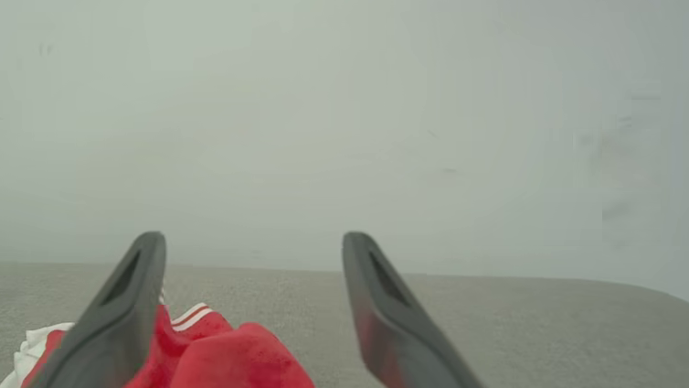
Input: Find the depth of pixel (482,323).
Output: 0.410 m
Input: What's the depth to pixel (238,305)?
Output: 0.405 m
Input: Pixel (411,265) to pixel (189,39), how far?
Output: 0.439 m
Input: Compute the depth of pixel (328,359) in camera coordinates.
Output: 0.340 m
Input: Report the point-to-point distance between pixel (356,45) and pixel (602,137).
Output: 0.327 m
